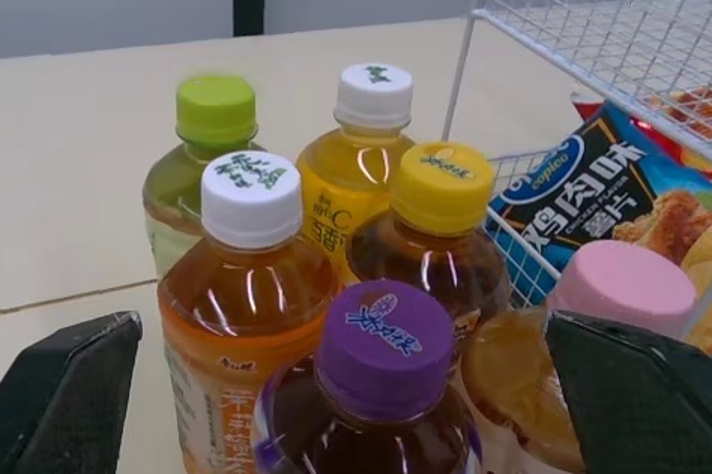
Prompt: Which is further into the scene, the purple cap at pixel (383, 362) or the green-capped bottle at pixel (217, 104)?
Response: green-capped bottle

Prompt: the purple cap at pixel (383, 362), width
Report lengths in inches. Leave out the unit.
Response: 1.1

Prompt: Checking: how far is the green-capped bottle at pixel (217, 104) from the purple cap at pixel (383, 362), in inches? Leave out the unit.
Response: 5.2

